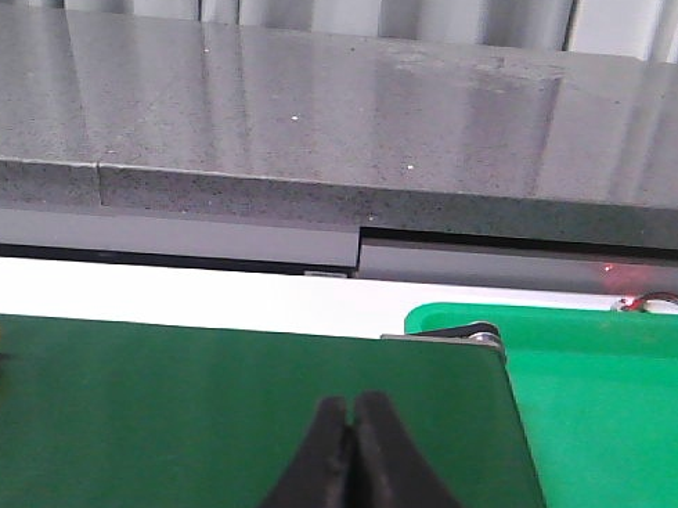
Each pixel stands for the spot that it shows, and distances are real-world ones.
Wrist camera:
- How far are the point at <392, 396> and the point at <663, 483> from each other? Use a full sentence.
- Taking depth into account, the point at <392, 396> and the point at <663, 483> are 18.9 centimeters apart.
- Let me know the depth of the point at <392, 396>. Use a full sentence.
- Along the camera's viewing axis, the point at <392, 396> is 37.8 centimeters out.
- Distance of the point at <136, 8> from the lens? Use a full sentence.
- From the lens, the point at <136, 8> is about 109.9 centimeters away.
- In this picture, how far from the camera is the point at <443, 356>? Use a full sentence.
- Measured from the camera, the point at <443, 356> is 41.2 centimeters away.
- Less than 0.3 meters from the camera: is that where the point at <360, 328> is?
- No
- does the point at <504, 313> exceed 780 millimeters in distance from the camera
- No
